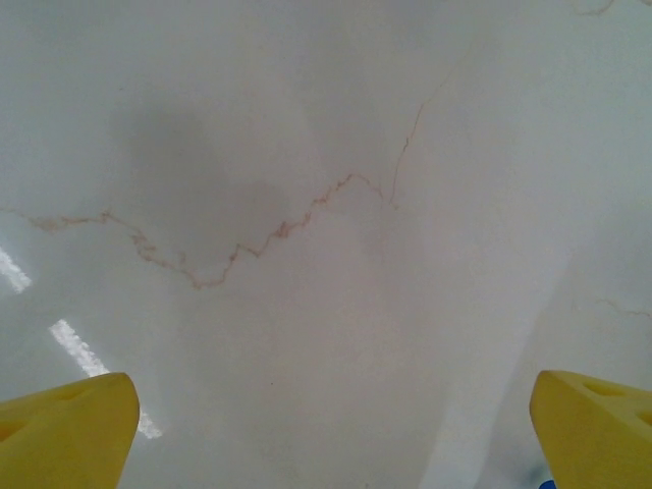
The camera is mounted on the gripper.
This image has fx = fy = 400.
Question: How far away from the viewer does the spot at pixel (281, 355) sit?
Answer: 19.2 centimetres

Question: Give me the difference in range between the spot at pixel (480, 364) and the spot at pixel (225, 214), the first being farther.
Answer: 7.6 centimetres

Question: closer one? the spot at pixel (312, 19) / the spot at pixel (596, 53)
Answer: the spot at pixel (312, 19)

